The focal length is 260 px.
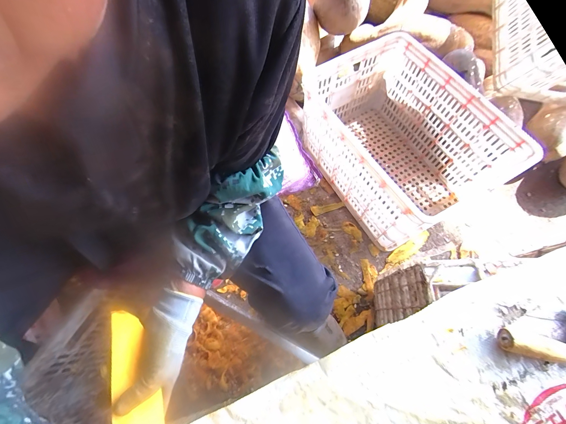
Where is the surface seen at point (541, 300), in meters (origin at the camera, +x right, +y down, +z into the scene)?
(0.389, 0.133, 0.388)

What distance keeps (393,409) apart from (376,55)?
0.808 meters

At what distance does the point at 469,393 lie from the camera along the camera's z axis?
1.167 ft

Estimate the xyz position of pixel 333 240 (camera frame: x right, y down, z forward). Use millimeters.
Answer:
(148, 84, 758)

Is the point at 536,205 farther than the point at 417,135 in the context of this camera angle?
Yes

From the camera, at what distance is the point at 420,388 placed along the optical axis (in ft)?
1.177

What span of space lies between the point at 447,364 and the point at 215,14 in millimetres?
482

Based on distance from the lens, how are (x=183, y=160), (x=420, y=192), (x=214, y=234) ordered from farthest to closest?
(x=420, y=192)
(x=214, y=234)
(x=183, y=160)

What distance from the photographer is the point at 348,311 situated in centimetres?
71.4

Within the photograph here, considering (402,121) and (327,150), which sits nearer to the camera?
(327,150)

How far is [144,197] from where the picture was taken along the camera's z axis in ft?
0.852

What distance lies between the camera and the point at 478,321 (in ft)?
1.276

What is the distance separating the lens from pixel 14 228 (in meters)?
0.210

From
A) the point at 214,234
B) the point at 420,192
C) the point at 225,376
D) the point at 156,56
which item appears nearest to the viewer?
the point at 156,56

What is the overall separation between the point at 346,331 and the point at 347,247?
229mm

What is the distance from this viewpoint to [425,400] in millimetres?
353

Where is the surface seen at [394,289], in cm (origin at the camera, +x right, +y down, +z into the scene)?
(24.6, 17.2, 57.0)

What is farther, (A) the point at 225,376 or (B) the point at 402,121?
(B) the point at 402,121

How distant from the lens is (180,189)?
25.9 centimetres

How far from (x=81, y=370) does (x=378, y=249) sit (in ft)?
2.603

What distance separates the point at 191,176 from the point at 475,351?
45.4 centimetres

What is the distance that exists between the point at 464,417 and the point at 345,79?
78.6 cm

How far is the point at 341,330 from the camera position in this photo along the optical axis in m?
0.676
